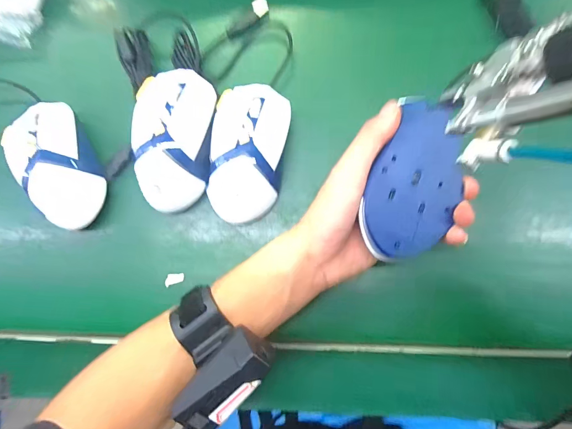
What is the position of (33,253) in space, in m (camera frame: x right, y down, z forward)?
(-0.250, 0.039, 0.332)

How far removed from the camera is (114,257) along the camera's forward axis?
0.323 m

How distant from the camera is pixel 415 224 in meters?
0.242

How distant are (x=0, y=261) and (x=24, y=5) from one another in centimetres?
27.8

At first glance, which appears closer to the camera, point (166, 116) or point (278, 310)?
point (278, 310)

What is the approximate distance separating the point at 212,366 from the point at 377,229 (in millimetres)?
143

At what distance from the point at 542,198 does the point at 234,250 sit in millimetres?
291

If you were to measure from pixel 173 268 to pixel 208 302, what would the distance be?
84 mm

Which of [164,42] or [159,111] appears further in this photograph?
[164,42]

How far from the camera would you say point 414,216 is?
0.791ft

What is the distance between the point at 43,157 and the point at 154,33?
0.159 meters

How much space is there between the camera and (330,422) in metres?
0.440

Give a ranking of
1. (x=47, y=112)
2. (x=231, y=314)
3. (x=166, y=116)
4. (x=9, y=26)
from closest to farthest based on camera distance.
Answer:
(x=231, y=314) < (x=166, y=116) < (x=47, y=112) < (x=9, y=26)

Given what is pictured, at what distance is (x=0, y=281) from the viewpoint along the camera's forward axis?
35.1 cm

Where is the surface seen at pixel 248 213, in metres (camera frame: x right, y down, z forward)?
(-0.034, -0.001, 0.305)

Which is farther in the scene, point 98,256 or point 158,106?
point 98,256

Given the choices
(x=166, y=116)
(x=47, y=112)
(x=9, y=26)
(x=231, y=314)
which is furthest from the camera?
(x=9, y=26)

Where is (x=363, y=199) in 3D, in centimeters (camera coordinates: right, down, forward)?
(5.4, -1.0, 23.5)

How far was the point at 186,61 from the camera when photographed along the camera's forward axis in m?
0.335

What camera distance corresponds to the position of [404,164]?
23.9cm

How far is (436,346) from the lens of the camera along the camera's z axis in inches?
11.01

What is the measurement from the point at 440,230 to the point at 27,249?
380 mm

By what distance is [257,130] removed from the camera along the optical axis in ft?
0.933
